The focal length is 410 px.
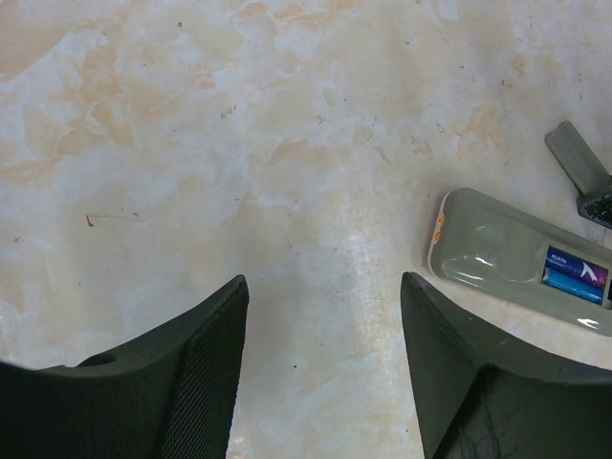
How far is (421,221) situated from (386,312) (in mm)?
51

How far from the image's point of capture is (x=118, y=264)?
0.583 feet

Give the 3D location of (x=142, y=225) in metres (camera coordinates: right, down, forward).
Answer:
(-0.070, -0.002, 0.181)

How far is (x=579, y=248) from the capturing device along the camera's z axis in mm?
219

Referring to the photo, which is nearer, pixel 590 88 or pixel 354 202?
pixel 354 202

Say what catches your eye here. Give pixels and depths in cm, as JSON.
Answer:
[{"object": "blue batteries", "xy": [574, 274], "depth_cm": 21.6}]

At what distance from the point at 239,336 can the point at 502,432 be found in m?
0.085

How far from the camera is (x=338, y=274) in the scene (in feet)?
0.665

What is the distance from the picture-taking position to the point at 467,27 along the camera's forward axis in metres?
0.233

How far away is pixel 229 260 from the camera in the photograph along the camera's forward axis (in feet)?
0.622

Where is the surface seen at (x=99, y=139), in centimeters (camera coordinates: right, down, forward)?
(-8.7, -3.8, 17.9)

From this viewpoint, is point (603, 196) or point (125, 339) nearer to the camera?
point (125, 339)

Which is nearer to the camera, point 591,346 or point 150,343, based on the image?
point 150,343

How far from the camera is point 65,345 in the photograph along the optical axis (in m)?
0.171

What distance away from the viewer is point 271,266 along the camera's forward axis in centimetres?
19.4

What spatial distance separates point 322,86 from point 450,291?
0.412 ft

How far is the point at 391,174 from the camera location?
0.214 metres

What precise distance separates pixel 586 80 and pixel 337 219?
0.641 feet
